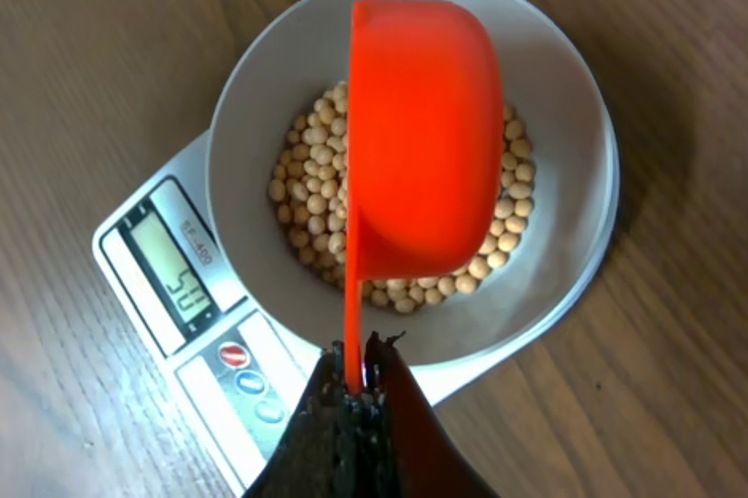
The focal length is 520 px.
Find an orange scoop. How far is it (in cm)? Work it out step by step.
Pixel: (425, 85)
Opposite edges: (348, 195), (496, 197)
Size in the image = √((496 − 348)² + (197 − 195)²) = 148 px
True size ≈ 2.9 cm
Depth = focal length × true size ÷ size in the image = 520 × 2.9 ÷ 148 = 10.2 cm
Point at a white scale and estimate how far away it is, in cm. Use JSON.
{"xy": [234, 361], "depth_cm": 22.6}
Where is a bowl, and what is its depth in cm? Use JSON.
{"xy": [292, 66], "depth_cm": 17.0}
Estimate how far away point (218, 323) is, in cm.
22.8
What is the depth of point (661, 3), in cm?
21.4
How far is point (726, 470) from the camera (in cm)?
20.0
